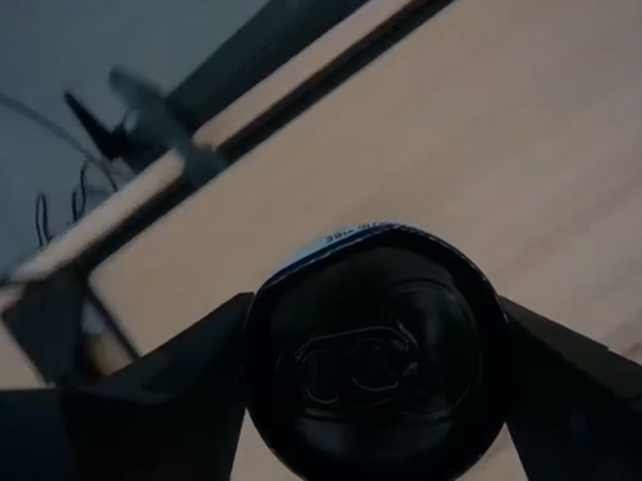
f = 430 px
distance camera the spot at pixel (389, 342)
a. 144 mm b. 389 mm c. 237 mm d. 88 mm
d

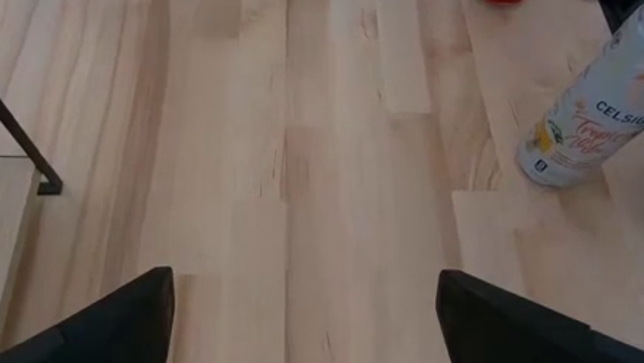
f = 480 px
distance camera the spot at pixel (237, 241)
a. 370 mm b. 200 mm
a

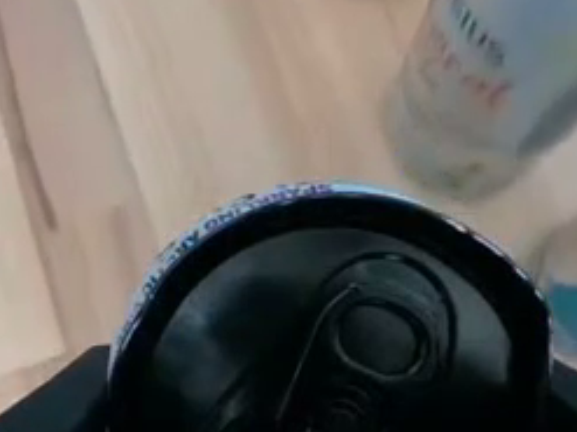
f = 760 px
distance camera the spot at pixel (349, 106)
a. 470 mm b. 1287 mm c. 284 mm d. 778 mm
c

